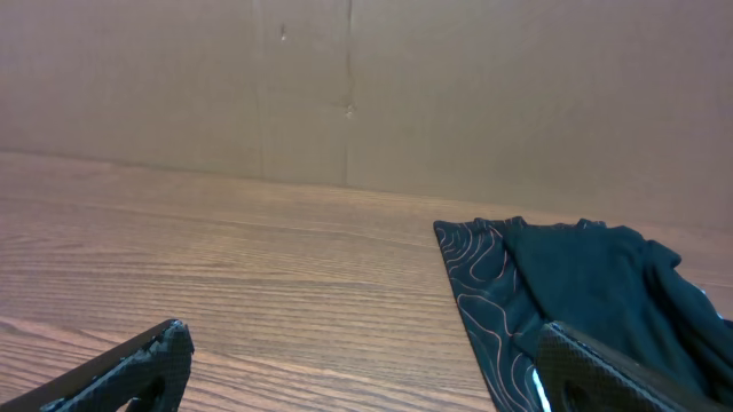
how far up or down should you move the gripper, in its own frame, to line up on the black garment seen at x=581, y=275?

14.9 cm down.

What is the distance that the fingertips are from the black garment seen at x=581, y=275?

Roughly 35.8 cm.

